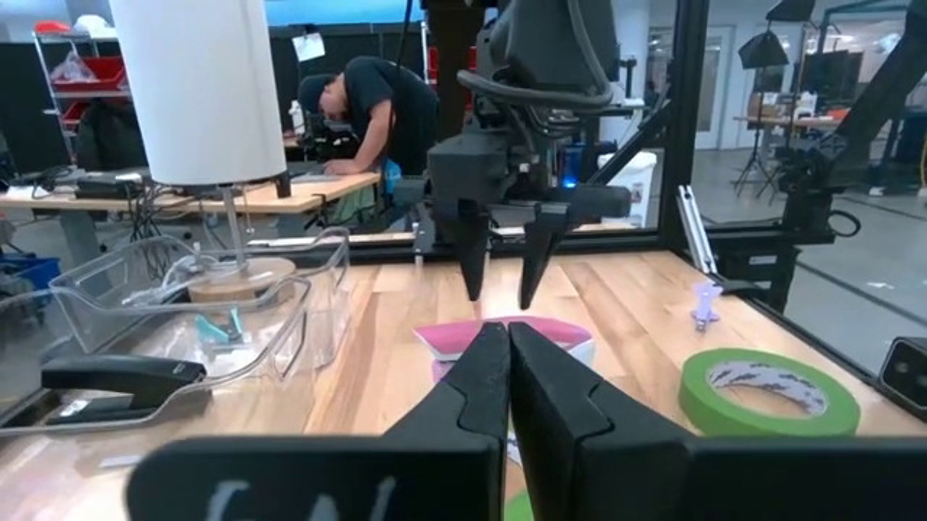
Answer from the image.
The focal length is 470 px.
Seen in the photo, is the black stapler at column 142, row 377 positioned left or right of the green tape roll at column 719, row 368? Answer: Left.
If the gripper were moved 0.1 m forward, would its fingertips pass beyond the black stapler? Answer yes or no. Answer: No.
